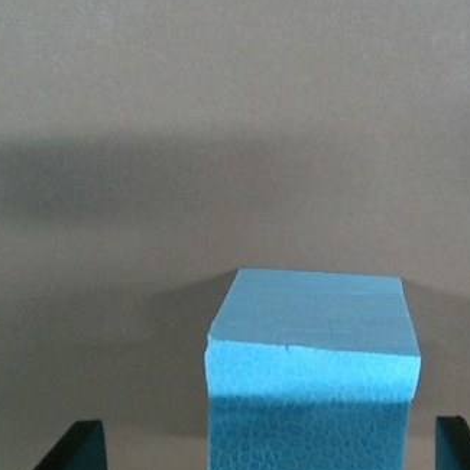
Query: image from the wrist: is it up or down to get on the blue block at (313, 355)
Result: up
Query: Does the end effector need a leftward or rightward shift to align with the blue block at (313, 355)?
Result: right
Query: Work out how far the blue block at (313, 355) is from the camera's viewpoint. I need it in cm. Number only.
Result: 14.3
